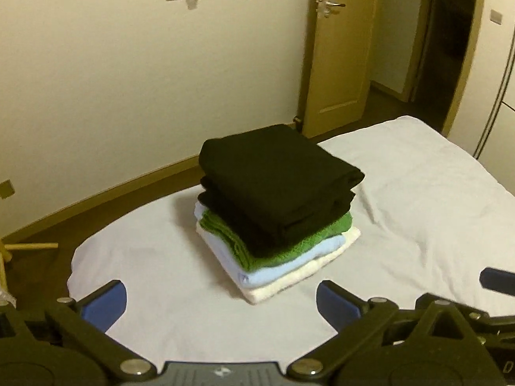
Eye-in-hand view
Measure the straight-line distance from the black cloth at (269,173) to the white bed sheet at (435,219).
Answer:
Roughly 519 mm.
So how far away from us is the black garment at (263,244) in this picture?
Answer:
Depth: 443 mm.
the black cloth at (269,173) how wide
Answer:
Around 274 mm, I'd say.
